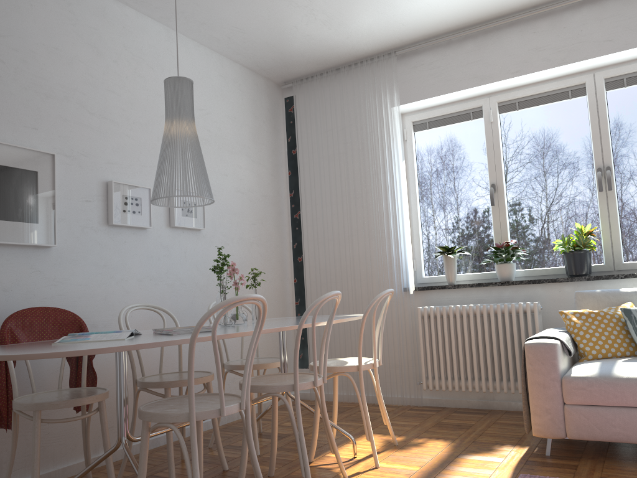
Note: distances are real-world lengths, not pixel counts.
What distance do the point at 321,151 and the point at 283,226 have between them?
2.50 feet

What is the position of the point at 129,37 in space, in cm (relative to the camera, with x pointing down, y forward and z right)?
(-141, 368, -126)

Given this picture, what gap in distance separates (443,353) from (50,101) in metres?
3.10

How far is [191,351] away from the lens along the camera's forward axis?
74.6 inches

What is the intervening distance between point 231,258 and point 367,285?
3.75 feet

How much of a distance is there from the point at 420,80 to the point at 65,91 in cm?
268

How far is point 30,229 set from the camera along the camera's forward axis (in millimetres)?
2915

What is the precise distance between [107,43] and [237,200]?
1510 mm

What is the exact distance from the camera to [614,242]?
12.9 feet

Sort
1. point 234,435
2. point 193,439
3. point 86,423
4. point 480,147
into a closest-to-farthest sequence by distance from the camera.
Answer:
point 193,439 < point 86,423 < point 234,435 < point 480,147

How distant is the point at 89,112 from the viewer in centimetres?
336

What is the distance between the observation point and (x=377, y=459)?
2865 millimetres

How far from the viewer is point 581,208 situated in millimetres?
4075

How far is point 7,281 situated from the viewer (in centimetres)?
283

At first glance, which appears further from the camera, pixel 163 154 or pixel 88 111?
pixel 88 111

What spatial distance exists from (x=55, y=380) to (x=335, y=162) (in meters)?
2.79

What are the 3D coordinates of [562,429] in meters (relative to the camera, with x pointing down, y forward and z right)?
(0.92, 2.81, 1.24)

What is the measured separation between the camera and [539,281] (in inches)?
155

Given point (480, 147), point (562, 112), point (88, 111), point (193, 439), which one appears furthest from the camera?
point (480, 147)

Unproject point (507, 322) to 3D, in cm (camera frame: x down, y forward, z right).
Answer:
(51, 385, 132)

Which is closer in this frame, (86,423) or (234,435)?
(86,423)

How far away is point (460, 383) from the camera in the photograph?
13.3 feet
